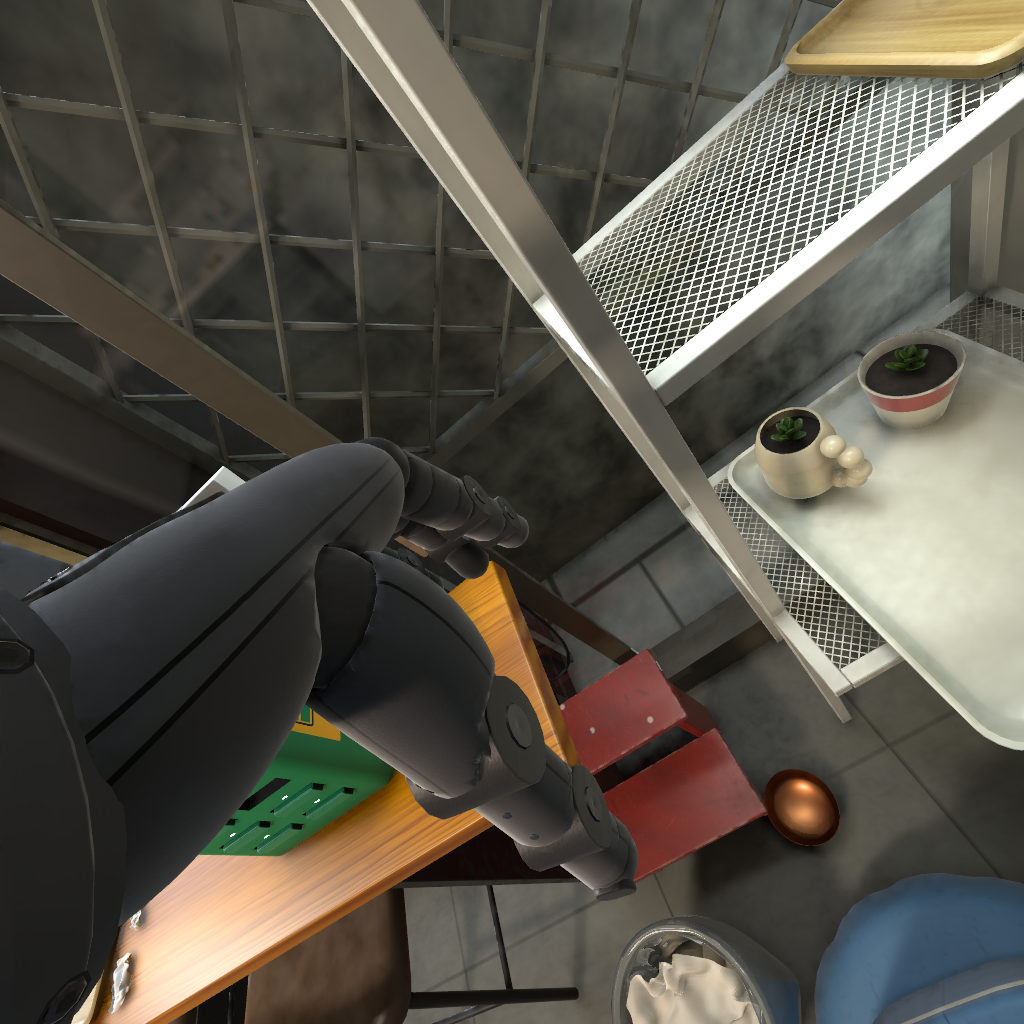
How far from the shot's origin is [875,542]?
24.31 inches

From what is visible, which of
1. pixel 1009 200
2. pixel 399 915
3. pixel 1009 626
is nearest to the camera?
pixel 1009 626

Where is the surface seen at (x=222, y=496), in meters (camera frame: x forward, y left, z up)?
(0.091, 0.052, 0.003)

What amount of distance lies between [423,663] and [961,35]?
52.9cm

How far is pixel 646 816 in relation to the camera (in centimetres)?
106.4

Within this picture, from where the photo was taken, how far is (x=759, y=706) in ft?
4.020

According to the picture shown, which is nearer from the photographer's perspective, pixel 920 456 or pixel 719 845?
pixel 920 456

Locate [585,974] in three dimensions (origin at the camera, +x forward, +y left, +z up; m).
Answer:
(1.169, -0.172, -1.080)

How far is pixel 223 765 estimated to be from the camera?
0.058 meters

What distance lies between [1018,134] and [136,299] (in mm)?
967

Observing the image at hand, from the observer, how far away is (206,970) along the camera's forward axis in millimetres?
653

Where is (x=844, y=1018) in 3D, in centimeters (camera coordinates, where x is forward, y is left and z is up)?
(77.9, -51.8, -78.8)

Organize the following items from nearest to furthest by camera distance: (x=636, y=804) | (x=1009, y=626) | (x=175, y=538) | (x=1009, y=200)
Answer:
1. (x=175, y=538)
2. (x=1009, y=626)
3. (x=1009, y=200)
4. (x=636, y=804)

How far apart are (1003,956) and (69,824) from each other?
1180 mm

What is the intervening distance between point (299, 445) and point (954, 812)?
4.330ft

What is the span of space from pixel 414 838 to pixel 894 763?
1.026 meters

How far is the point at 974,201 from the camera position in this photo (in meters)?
0.609

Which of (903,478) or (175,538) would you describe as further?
(903,478)

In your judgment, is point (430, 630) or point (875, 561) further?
point (875, 561)

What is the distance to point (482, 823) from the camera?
1.774ft

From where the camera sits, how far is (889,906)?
822mm

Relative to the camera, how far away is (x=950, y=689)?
50.6 cm

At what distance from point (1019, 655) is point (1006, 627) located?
1.13 inches
